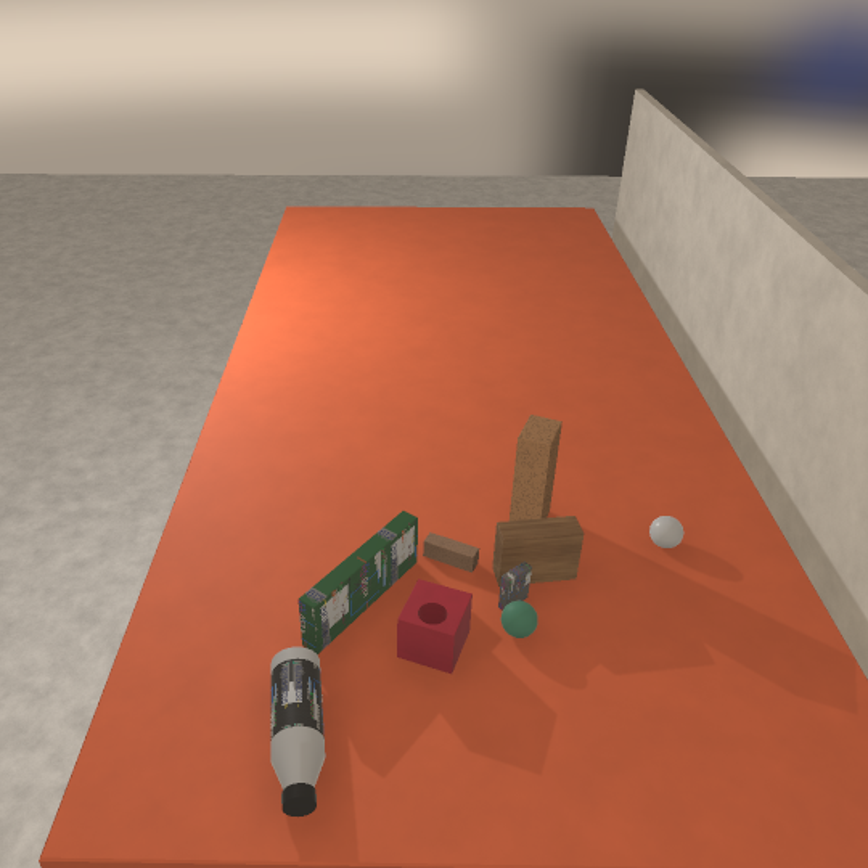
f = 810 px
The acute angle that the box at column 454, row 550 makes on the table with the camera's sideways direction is 25°.
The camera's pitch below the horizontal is 34°.
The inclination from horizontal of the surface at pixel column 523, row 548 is 90°.
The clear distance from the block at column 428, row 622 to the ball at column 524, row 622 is 1.3 inches.
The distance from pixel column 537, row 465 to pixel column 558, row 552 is 4.2 inches.
